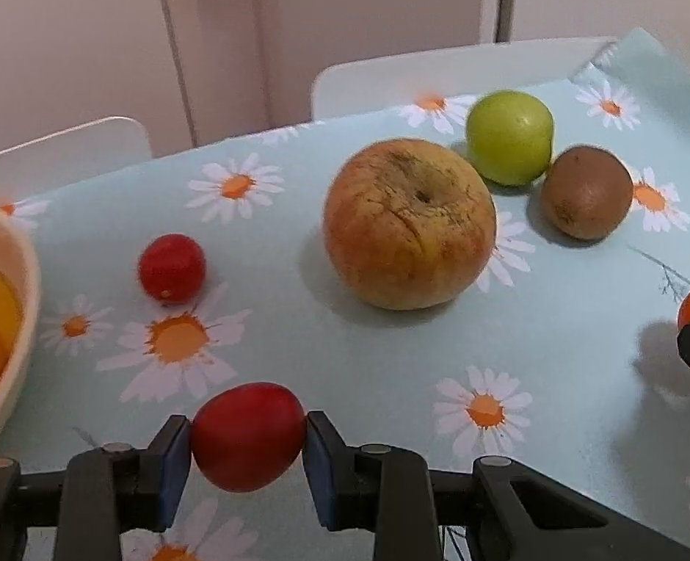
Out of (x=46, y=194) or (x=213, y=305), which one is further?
(x=46, y=194)

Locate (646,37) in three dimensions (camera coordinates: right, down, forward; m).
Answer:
(0.249, -0.192, 0.360)

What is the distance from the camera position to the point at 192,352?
0.227 metres

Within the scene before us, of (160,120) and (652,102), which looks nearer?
(652,102)

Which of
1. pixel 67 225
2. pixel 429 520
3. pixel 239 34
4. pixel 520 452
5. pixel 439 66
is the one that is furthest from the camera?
pixel 239 34

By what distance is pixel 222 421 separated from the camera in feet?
0.460

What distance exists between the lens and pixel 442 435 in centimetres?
20.2

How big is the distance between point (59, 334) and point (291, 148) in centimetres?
17.3

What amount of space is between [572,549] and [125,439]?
0.585ft

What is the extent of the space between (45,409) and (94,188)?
15.0 centimetres

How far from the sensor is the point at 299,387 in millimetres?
217

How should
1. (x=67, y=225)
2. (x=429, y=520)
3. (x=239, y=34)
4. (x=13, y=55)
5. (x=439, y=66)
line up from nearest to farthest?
(x=429, y=520) → (x=67, y=225) → (x=439, y=66) → (x=13, y=55) → (x=239, y=34)

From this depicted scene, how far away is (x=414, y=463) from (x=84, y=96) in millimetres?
1235

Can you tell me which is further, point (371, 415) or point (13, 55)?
point (13, 55)

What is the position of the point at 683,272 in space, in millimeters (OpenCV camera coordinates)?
(192, -7, 266)

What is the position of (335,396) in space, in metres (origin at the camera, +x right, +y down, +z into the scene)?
(-0.003, 0.046, 0.214)

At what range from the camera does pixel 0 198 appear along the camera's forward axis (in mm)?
286

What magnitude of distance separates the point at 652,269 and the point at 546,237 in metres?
0.065

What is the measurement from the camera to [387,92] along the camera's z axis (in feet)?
1.152

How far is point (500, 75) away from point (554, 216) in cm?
15.8

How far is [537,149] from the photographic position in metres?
0.281

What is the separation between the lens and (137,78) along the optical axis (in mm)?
1116

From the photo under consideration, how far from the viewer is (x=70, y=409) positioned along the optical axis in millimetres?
205
